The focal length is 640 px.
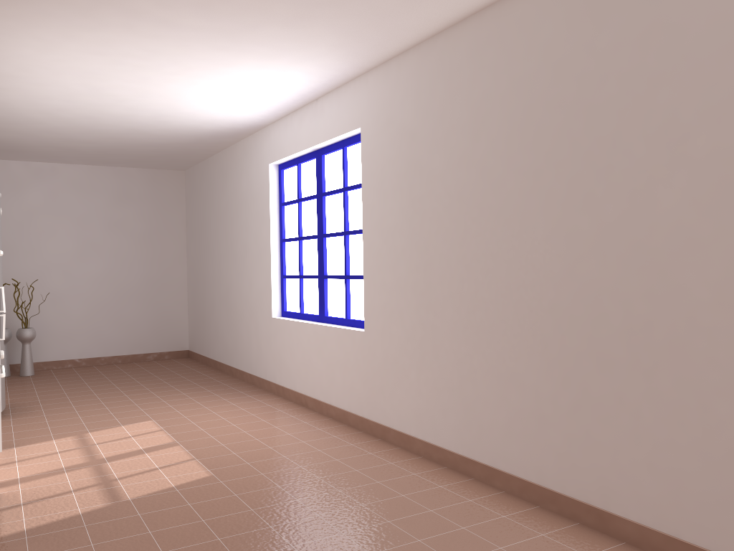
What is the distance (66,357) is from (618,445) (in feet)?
22.9

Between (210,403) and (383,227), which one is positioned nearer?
(383,227)

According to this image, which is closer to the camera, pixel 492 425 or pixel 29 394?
pixel 492 425

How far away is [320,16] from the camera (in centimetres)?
338

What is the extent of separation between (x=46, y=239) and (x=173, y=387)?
9.20 feet

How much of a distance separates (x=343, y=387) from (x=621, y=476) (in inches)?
96.1

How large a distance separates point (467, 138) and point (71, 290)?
6.11 meters

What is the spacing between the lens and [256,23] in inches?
136

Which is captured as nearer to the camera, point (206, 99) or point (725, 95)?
point (725, 95)

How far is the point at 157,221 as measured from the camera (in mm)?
8335

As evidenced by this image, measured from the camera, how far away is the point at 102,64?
13.5 ft

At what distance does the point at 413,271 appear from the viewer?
12.9 ft

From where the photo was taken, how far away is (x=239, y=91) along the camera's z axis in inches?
188

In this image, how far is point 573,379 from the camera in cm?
286

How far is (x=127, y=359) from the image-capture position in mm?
8133

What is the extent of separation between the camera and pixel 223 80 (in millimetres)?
4494

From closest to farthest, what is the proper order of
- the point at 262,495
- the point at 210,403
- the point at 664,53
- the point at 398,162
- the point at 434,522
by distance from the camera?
the point at 664,53
the point at 434,522
the point at 262,495
the point at 398,162
the point at 210,403

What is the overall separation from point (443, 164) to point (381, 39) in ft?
2.74

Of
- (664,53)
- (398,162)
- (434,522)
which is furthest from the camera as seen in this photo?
(398,162)

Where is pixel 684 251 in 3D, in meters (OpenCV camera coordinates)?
(1.19, -0.09, 2.39)

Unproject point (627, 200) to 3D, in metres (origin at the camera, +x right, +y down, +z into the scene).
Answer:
(1.07, -0.31, 2.60)

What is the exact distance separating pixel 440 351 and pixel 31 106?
12.7 ft

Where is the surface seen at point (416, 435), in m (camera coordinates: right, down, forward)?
(0.31, 0.99, 3.94)
